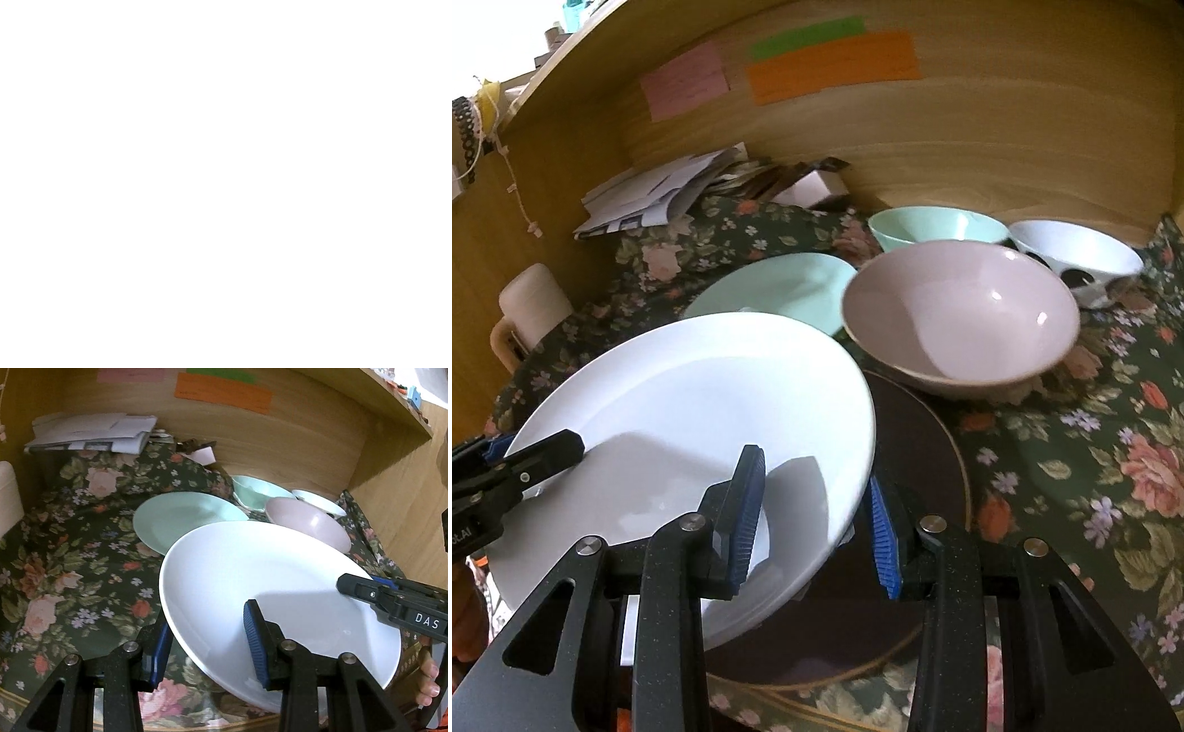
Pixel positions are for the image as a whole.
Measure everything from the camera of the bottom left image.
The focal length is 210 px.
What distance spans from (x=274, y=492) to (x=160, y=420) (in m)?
0.311

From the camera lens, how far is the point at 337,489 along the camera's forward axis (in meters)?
0.539

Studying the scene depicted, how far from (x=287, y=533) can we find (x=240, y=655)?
5.23 inches

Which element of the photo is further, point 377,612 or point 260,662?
point 377,612

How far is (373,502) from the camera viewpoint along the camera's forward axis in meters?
0.435

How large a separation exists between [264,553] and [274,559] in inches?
0.44

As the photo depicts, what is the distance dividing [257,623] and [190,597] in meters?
0.046

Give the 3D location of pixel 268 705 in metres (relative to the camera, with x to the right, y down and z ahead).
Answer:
(0.022, 0.072, 0.073)

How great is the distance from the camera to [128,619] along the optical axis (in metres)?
0.173

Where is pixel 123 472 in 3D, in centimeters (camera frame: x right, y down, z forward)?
(-15.6, -12.4, 28.1)

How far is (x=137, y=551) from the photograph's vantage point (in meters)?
0.253

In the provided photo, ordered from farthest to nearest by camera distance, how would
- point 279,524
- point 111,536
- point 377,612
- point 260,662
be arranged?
point 279,524 → point 111,536 → point 377,612 → point 260,662

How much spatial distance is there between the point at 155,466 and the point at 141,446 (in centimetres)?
5.4

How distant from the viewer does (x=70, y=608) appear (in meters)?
0.158

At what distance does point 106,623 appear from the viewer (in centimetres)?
16.1

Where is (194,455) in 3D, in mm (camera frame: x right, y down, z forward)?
(-53, -179, 357)

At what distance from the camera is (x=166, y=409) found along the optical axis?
34.6 centimetres

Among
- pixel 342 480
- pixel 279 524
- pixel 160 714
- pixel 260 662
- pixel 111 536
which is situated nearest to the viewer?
pixel 260 662

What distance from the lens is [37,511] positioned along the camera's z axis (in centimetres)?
20.9

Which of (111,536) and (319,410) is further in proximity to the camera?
(319,410)

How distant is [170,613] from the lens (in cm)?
9.8

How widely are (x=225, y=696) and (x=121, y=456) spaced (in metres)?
0.338

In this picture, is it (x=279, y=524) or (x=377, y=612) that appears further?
(x=279, y=524)
